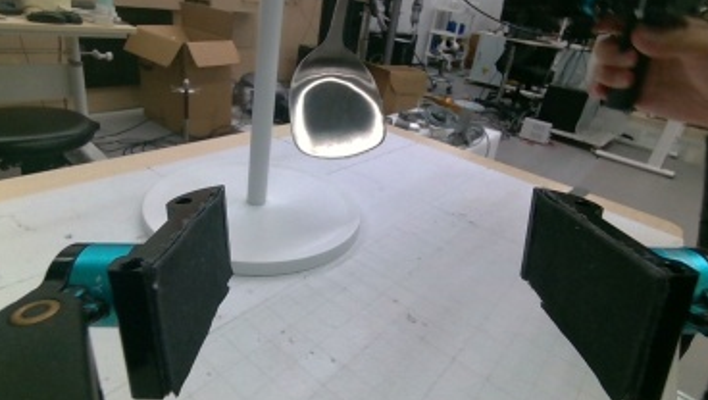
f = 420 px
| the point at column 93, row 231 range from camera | 35 centimetres |
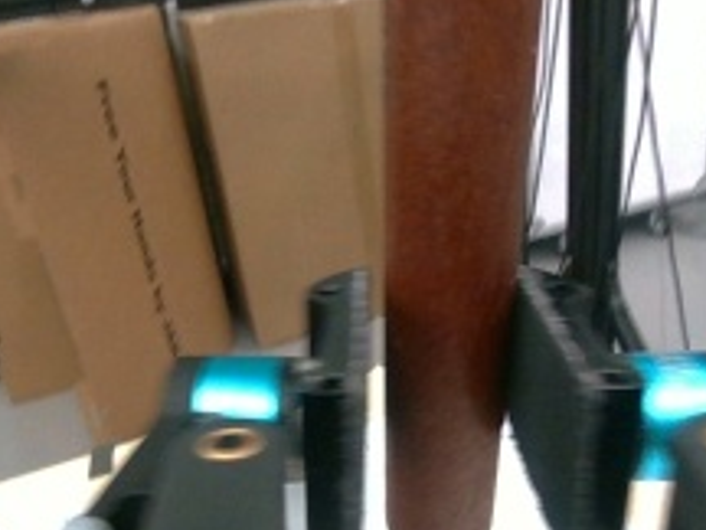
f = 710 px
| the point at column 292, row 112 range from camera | 187 centimetres |
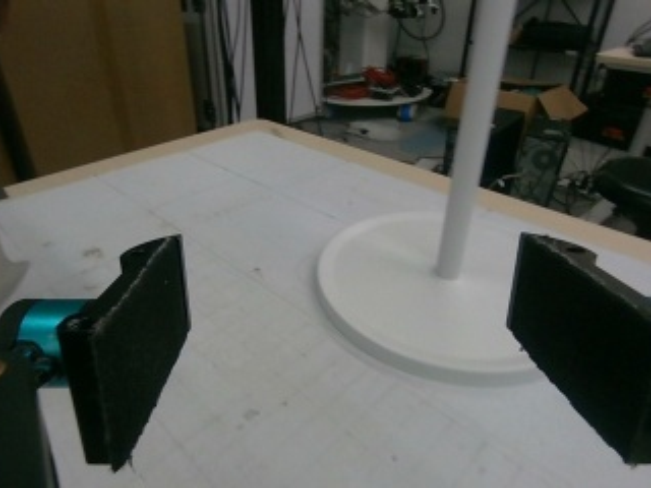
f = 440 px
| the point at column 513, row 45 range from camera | 299 centimetres |
